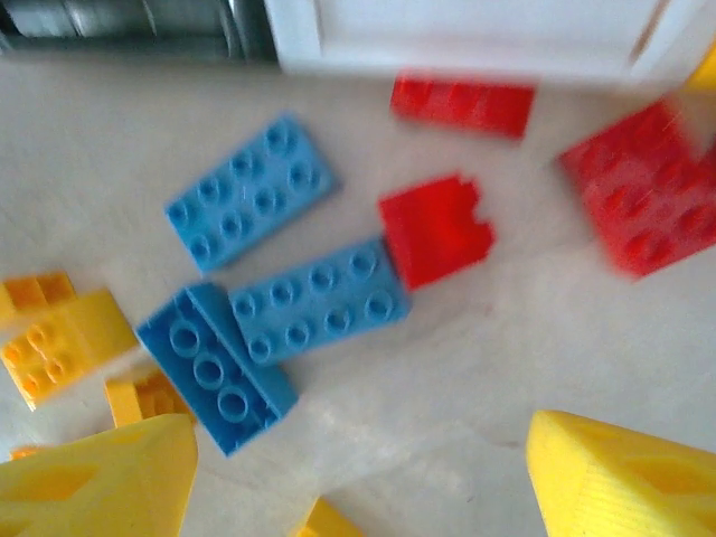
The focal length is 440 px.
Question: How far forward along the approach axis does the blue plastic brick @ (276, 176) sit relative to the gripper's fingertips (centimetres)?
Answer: 9.2

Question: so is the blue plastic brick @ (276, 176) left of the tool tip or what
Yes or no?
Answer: yes

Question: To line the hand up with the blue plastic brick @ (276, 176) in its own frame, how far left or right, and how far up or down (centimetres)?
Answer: left 3.0, up 3.2

